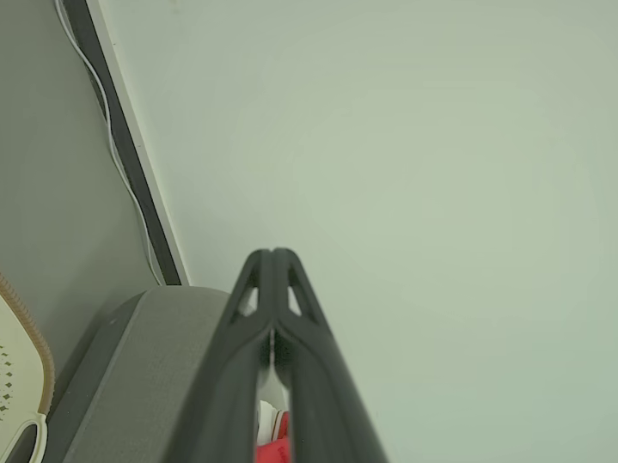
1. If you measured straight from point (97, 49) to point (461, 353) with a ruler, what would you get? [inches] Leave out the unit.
42.1
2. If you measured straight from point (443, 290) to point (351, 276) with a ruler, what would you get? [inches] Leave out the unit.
8.1
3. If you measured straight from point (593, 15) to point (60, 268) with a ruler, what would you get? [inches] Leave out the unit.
36.6
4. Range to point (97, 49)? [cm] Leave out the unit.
72.7
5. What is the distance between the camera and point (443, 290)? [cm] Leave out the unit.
98.6
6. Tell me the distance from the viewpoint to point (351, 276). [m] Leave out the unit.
0.993
